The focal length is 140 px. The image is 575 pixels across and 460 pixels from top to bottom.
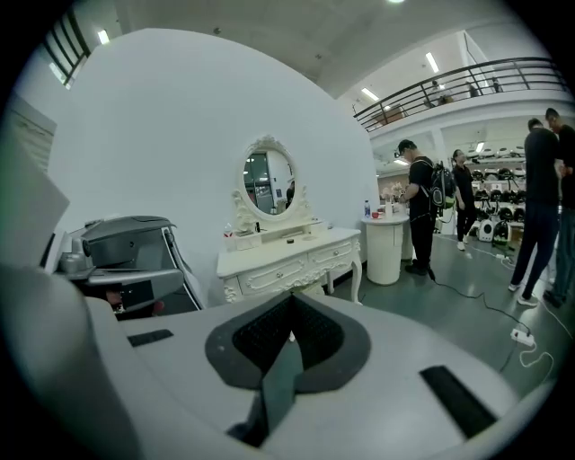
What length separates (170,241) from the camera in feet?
1.451

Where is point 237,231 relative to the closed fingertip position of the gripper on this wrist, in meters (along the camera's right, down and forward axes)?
(-0.375, -0.023, 0.855)

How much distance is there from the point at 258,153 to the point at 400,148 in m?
1.498

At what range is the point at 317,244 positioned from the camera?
2.609 ft

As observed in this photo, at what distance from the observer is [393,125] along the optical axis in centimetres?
220.6

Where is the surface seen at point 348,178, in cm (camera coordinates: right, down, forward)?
(67.0, -56.1, 144.2)

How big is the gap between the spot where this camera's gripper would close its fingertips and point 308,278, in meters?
0.741

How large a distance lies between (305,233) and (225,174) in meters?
0.762

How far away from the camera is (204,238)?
856mm

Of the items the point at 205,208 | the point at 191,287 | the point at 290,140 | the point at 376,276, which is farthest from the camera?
the point at 376,276

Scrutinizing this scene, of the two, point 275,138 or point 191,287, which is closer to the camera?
point 191,287

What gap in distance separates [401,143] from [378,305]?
5.598 ft

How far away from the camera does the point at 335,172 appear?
1342 mm

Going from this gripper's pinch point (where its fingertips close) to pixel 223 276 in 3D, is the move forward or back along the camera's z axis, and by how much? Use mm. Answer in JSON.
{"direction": "forward", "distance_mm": 456}

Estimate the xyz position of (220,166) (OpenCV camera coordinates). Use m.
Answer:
(-0.492, -0.431, 0.861)

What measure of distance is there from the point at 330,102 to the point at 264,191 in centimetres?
141.9

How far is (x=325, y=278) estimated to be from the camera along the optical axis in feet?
4.690

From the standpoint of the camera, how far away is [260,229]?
3.296 ft

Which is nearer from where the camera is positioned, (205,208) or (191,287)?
(191,287)

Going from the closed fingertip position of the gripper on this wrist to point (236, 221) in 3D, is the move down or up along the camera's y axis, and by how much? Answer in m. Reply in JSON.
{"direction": "up", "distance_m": 0.095}

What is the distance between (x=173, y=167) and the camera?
709mm

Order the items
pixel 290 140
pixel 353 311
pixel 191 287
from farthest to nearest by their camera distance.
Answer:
1. pixel 290 140
2. pixel 191 287
3. pixel 353 311

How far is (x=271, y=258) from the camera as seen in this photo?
68.0 centimetres

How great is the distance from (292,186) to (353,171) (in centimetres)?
85.7

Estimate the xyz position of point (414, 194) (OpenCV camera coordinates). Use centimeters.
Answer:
(132.1, -34.6, 112.1)

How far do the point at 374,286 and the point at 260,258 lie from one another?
54.93 inches

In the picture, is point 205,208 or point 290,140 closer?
point 205,208
